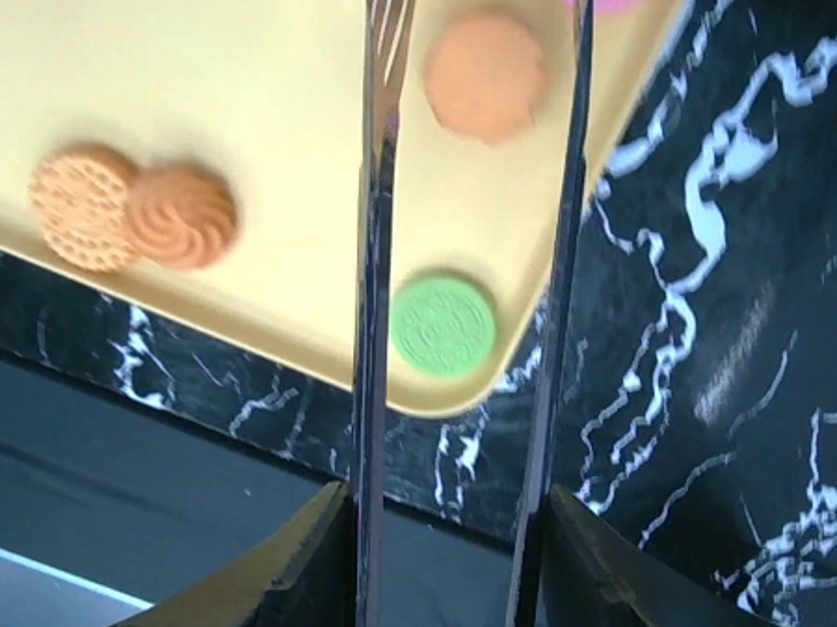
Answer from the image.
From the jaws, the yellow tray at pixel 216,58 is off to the left as seen in the photo.
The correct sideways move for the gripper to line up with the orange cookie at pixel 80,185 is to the left.
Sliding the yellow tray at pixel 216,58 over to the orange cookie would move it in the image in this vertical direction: down.
